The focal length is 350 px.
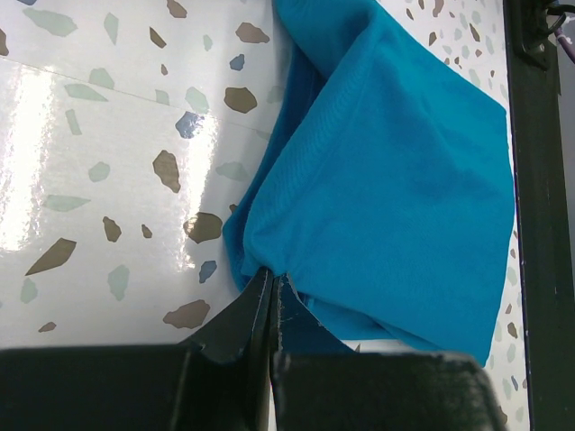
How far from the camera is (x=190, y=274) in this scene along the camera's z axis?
0.532ft

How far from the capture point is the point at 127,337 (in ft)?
0.474

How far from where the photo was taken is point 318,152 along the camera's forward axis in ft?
0.476

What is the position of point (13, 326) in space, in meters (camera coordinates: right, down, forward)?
(-0.098, 0.040, 0.125)

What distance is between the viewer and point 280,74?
0.204 m

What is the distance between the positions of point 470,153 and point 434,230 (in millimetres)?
75

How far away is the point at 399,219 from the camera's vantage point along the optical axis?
0.200 meters

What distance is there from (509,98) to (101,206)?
1.329 feet

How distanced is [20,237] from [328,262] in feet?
0.419

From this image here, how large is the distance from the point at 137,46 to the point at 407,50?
17.4 centimetres

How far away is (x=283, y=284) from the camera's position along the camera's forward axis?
121 millimetres

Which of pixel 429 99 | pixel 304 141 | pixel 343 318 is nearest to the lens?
pixel 304 141

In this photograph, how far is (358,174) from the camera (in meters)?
0.182

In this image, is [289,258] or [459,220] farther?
[459,220]

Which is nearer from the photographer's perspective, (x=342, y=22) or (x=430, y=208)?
(x=342, y=22)

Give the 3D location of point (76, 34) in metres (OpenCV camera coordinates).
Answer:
(-0.088, -0.075, 0.147)

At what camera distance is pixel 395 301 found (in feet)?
0.632

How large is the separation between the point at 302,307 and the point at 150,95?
122 mm

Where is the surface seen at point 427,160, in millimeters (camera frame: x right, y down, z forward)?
(82, -32, 203)

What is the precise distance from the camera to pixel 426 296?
206 mm

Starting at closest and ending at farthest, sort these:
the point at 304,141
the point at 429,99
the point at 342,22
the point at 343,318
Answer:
the point at 304,141 < the point at 342,22 < the point at 343,318 < the point at 429,99

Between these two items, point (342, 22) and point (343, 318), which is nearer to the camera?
point (342, 22)

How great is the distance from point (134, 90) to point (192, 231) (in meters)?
0.068
